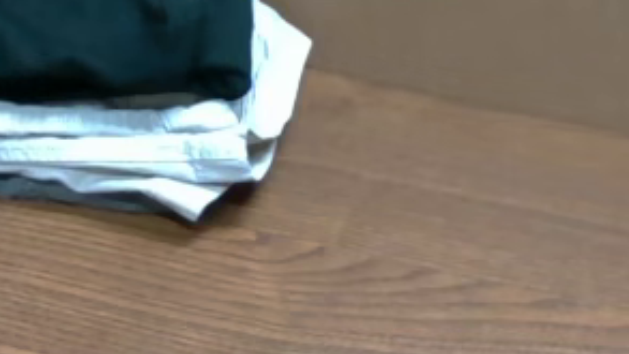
camera distance: pixel column 359, row 97 less than pixel column 494, row 312? Return a boolean.

false

What distance is pixel column 293, row 159 from the camera at?

48.6 centimetres

Looking at this photo, would you say pixel column 254, row 89 is nearer to the camera than pixel column 209, row 140? Return a boolean.

false

How far back from the lens is pixel column 591, row 249?

44.3 centimetres

How far from the camera would you say pixel column 404, row 224 is?

44.0 centimetres

Estimate, in the real 3D scene, the distance from pixel column 209, row 140 to pixel column 494, row 312.

18.2 centimetres

